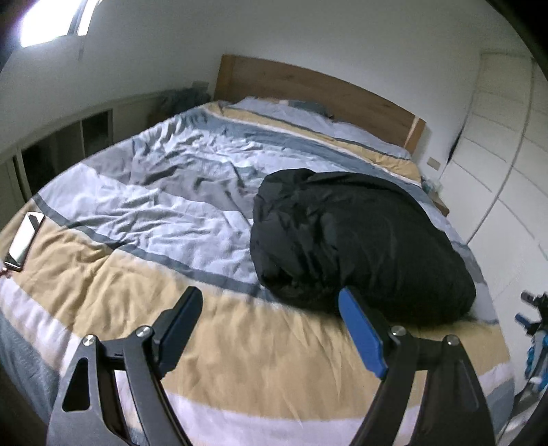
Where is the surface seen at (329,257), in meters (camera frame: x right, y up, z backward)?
(0.080, -0.037, -0.286)

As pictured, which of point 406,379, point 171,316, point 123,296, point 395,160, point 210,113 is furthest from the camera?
point 395,160

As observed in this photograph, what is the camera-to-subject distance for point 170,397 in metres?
0.18

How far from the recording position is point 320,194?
39.2 cm

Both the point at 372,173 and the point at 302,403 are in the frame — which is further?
the point at 372,173

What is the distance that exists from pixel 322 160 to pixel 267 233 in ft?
2.44

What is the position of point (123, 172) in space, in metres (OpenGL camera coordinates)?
(-0.427, 0.168, -0.485)

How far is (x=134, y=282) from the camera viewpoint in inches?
11.15

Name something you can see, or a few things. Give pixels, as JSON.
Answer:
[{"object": "plain white wall", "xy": [308, 34]}]

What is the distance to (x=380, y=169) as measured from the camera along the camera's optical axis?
119.8 centimetres

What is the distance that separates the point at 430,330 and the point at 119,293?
593 mm

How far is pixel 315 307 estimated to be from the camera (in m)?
0.32

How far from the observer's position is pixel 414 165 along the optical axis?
128.6 cm

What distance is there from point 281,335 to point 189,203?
34.4cm

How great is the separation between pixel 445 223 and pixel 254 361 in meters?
1.14

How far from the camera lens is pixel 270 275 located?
1.009 feet

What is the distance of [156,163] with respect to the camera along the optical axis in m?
0.57

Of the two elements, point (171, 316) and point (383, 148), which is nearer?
point (171, 316)
